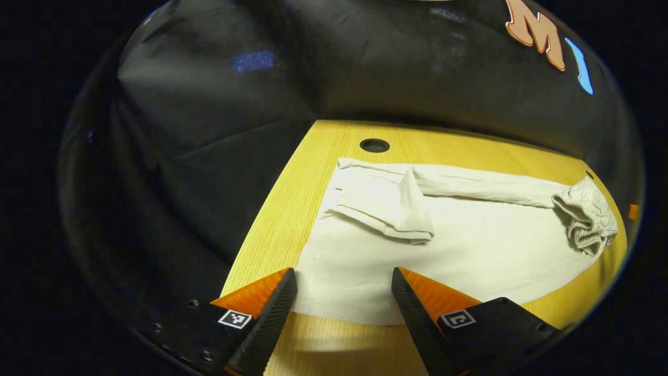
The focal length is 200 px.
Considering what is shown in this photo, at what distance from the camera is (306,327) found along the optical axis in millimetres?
118

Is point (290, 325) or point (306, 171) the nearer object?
point (290, 325)

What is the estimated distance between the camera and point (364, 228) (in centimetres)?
19.2

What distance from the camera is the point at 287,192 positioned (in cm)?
23.9

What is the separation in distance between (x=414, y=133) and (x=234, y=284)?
15.99 inches

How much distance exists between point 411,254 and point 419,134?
29.4 cm

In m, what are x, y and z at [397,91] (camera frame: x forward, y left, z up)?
(0.332, -0.122, 0.216)

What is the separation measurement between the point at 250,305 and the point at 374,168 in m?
0.222

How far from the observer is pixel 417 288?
106 mm

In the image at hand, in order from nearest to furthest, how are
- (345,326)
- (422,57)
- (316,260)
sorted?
(345,326) < (316,260) < (422,57)

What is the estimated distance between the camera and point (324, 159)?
0.972 feet

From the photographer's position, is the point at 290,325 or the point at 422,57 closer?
the point at 290,325

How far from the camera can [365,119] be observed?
1.319 ft

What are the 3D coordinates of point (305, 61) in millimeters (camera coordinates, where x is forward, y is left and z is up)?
(304, 60, 274)

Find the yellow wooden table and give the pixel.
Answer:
[348, 355]

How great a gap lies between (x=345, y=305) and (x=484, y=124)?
0.492 meters

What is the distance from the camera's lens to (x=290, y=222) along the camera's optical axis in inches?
7.96

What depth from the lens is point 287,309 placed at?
113mm
